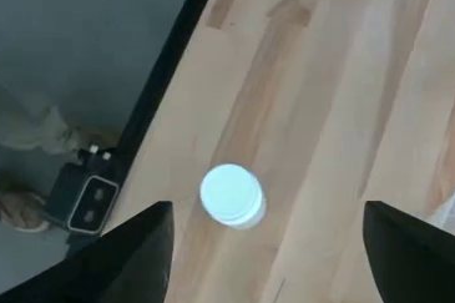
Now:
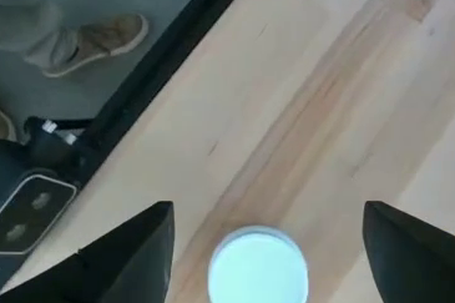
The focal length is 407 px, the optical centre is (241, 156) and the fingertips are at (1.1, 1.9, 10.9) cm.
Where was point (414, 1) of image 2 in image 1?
[299, 14]
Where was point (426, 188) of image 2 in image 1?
[334, 131]
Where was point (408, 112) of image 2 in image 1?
[312, 85]
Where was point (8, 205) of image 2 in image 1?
[81, 197]
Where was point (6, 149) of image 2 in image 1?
[73, 167]
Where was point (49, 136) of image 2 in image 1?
[94, 156]
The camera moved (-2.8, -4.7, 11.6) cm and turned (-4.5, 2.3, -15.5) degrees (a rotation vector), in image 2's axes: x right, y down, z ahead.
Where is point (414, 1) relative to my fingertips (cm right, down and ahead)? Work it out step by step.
Match in image 1: (299, 14)
Lens distortion: small
Without the rotation = (299, 14) rotated by (4.5, -2.3, 15.5) degrees = (325, -2)
Parallax in x = 325 - 414 = -89 px
Pixels from centre = 325 - 241 = 84 px
Depth = (focal length * move right - pixels from centre * move ahead) / parallax = (407 * (-2.8) - 84 * 11.6) / (-89) = (-1139.6 - 974.4) / (-89) = -2114 / (-89) = 23.8 cm
Right of the camera = (x - centre x) * depth / focal length = (414 - 241) * 23.8 / 407 = 10.1 cm
Down from the camera = (y - centre y) * depth / focal length = (1 - 156) * 23.8 / 407 = -9.1 cm
Offset = (right, down, depth) - fingertips = (10.1, -9.1, 23.8) - (1.1, 1.9, 10.9) = (9.0, -11.0, 12.9) cm
Would the fingertips close on that exact spot? no
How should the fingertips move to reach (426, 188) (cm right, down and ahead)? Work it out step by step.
Match in image 1: (334, 131)
Lens distortion: small
Without the rotation = (334, 131) rotated by (4.5, -2.3, 15.5) degrees = (325, 123)
Parallax in x = 325 - 426 = -101 px
Pixels from centre = 325 - 241 = 84 px
Depth = (focal length * move right - pixels from centre * move ahead) / parallax = (407 * (-2.8) - 84 * 11.6) / (-101) = (-1139.6 - 974.4) / (-101) = -2114 / (-101) = 20.9 cm
Right of the camera = (x - centre x) * depth / focal length = (426 - 241) * 20.9 / 407 = 9.5 cm
Down from the camera = (y - centre y) * depth / focal length = (188 - 156) * 20.9 / 407 = 1.6 cm
Offset = (right, down, depth) - fingertips = (9.5, 1.6, 20.9) - (1.1, 1.9, 10.9) = (8.4, -0.3, 10.0) cm
Would the fingertips close on that exact spot? no
